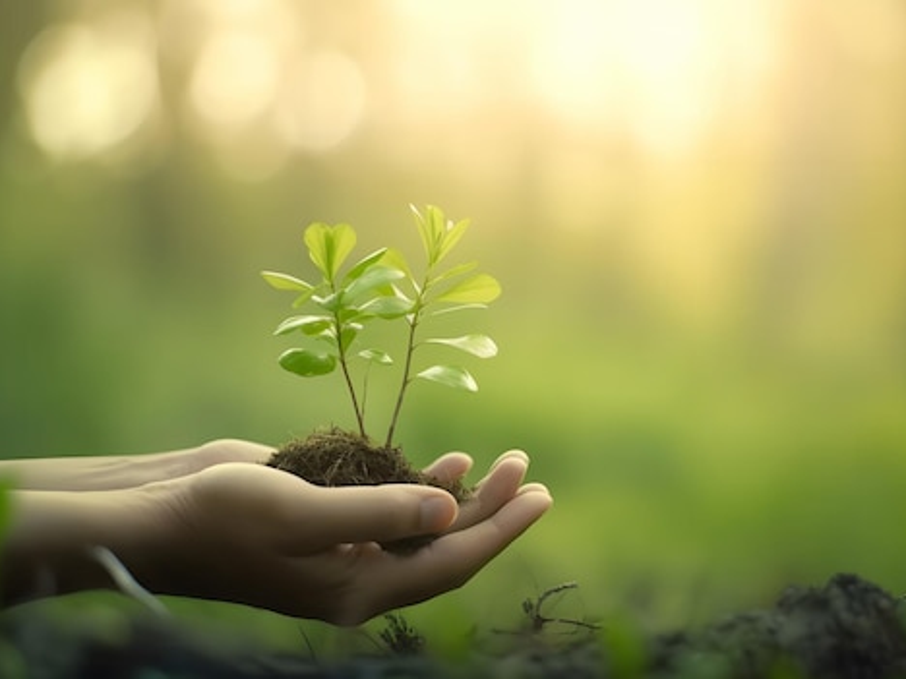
End to end, the plant stem at pixel (407, 358) spans about 3 inches.
Lengthwise, the clump of soil at pixel (357, 469) comes in at around 3 inches.
The camera sees the clump of soil at pixel (357, 469) at a depth of 27 inches.
